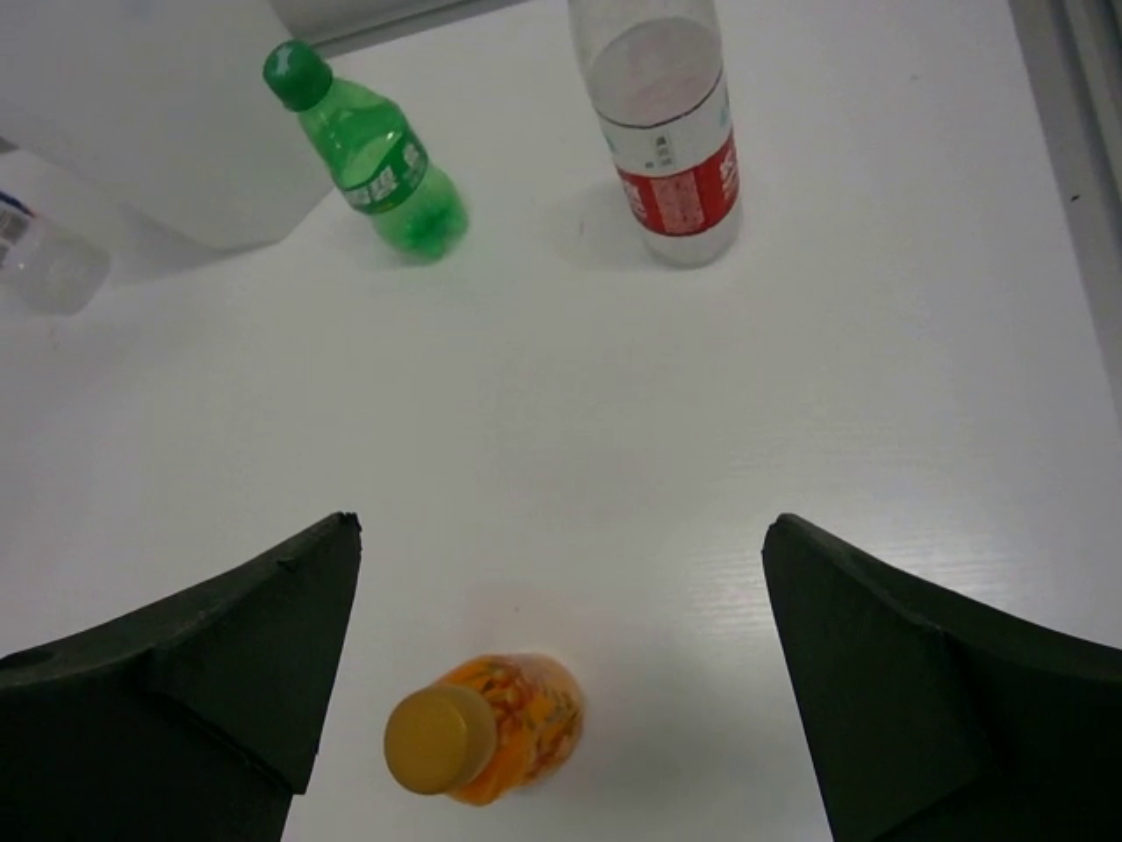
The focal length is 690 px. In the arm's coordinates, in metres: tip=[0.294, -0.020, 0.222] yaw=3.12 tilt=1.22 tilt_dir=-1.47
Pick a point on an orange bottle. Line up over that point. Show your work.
Orange bottle: at (497, 723)
Spot straight below the gripper: (708, 613)
Error right in the image ≈ -0.079 m
Error up in the image ≈ -0.048 m
Image right, in the arm's axes = (cos(yaw), sin(yaw)) = (cos(3.12), sin(3.12)) = (-1.000, 0.022)
Image up, in the arm's axes = (-sin(yaw), cos(yaw)) = (-0.022, -1.000)
Move = error right × image right + error up × image up = -0.079 × (-1.000, 0.022) + (-0.048) × (-0.022, -1.000) = (0.080, 0.046) m
Target = tip + move = (0.294, -0.020) + (0.080, 0.046) = (0.374, 0.026) m
Distance to move = √(0.080² + 0.046²) = 0.092 m
Lined up before the move (within 0.02 m)? 0.092 ≥ 0.02, so no
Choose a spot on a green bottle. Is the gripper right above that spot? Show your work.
Green bottle: at (360, 132)
Spot straight below the gripper: (708, 613)
Error right in the image ≈ -0.157 m
Error up in the image ≈ 0.256 m
Image right, in the arm's axes = (cos(yaw), sin(yaw)) = (cos(3.12), sin(3.12)) = (-1.000, 0.022)
Image up, in the arm's axes = (-sin(yaw), cos(yaw)) = (-0.022, -1.000)
Move = error right × image right + error up × image up = -0.157 × (-1.000, 0.022) + 0.256 × (-0.022, -1.000) = (0.151, -0.259) m
Target = tip + move = (0.294, -0.020) + (0.151, -0.259) = (0.445, -0.279) m
Distance to move = √(0.151² + (-0.259)²) = 0.300 m
Lined up (within 0.02 m)? 0.300 ≥ 0.02, so no
